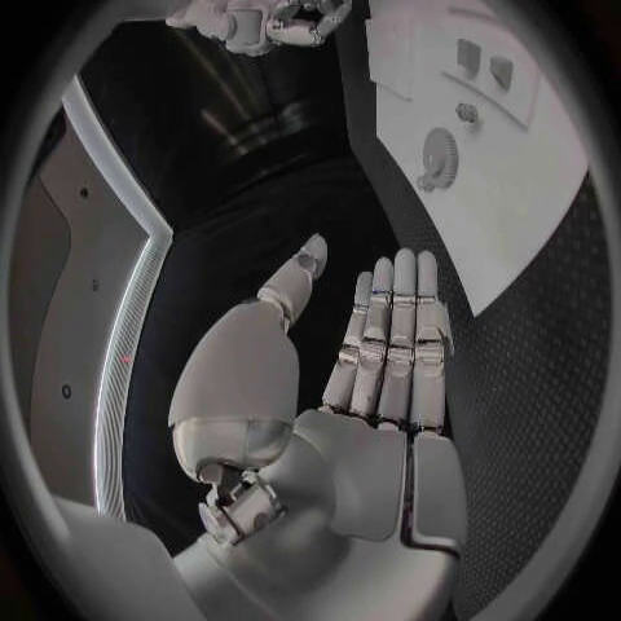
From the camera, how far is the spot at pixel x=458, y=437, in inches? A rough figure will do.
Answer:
8 inches
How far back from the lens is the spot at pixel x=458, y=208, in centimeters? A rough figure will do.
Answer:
15 centimeters
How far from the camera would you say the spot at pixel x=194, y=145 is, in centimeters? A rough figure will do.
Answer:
70 centimeters
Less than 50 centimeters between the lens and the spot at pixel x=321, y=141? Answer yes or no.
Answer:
No
